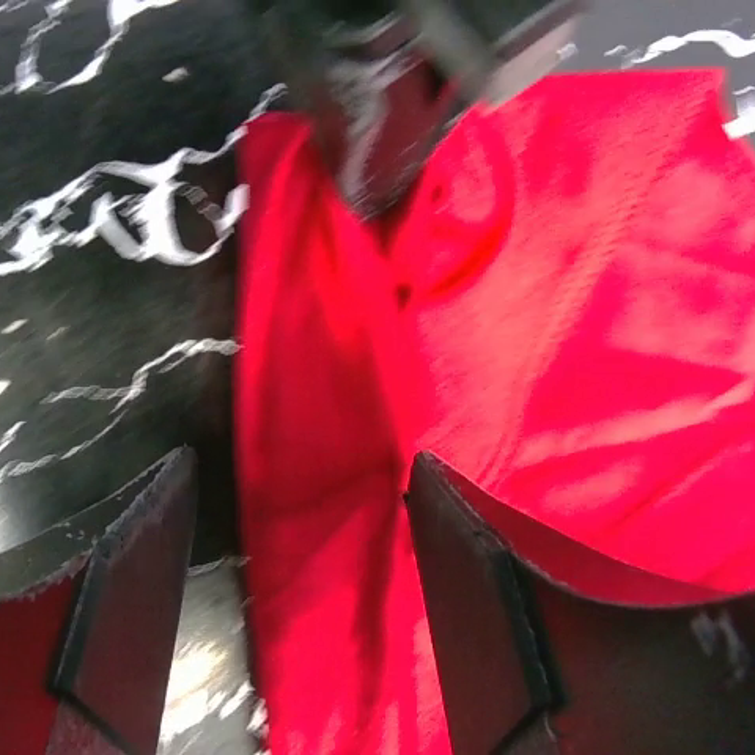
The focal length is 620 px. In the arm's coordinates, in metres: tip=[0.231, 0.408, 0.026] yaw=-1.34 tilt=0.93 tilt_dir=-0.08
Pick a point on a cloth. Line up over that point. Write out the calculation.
Cloth: pixel (571, 321)
Going straight down, the gripper lands at: (289, 462)
Error right in the image ≈ 0.095 m
Error up in the image ≈ 0.038 m
Image right, in the arm's axes = (cos(yaw), sin(yaw)) = (cos(-1.34), sin(-1.34)) = (0.229, -0.973)
Image up, in the arm's axes = (-sin(yaw), cos(yaw)) = (0.973, 0.229)
Move = error right * image right + error up * image up = 0.095 * (0.229, -0.973) + 0.038 * (0.973, 0.229) = (0.059, -0.084) m
Goal = tip + move = (0.231, 0.408) + (0.059, -0.084) = (0.290, 0.324) m
Distance to move = sqrt(0.059^2 + (-0.084)^2) = 0.103 m
Already lined up (within 0.02 m)? 0.103 >= 0.02, so no
